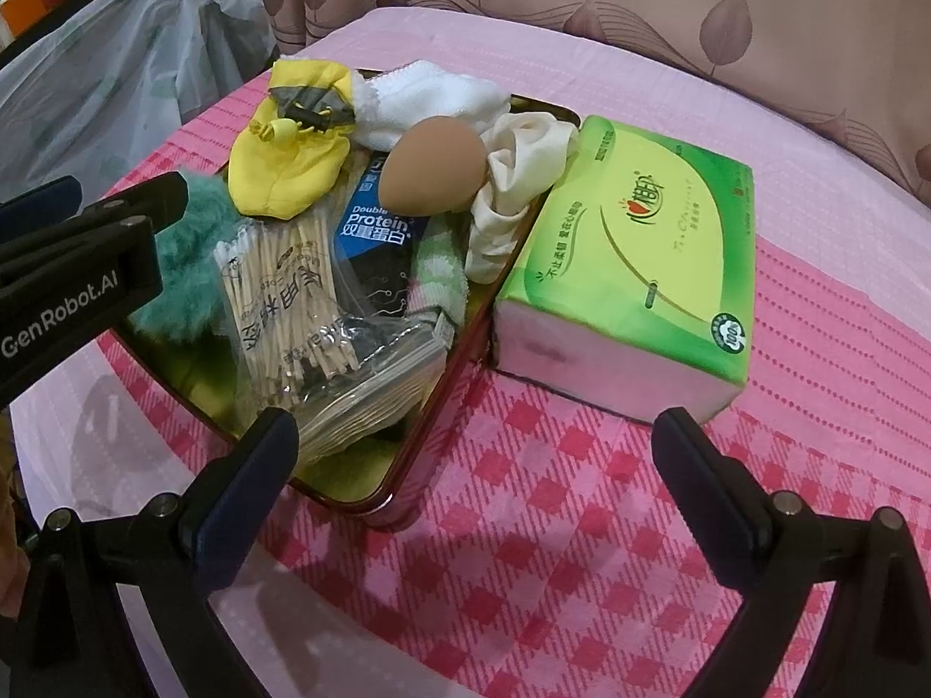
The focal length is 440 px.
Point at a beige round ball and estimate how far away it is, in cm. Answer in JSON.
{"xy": [433, 170], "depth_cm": 17.5}
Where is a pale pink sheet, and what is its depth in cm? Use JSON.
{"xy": [550, 580], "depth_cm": 13.7}
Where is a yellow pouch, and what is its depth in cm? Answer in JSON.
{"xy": [284, 164], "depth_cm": 16.9}
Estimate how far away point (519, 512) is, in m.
0.155
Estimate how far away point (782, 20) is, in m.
0.266
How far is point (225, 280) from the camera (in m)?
0.168
